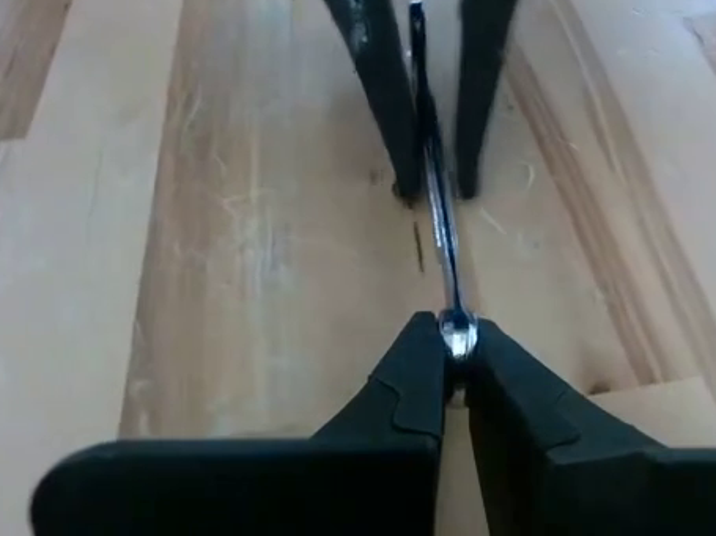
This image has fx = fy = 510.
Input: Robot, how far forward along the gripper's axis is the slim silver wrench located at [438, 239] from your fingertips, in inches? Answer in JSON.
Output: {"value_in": 1.2}
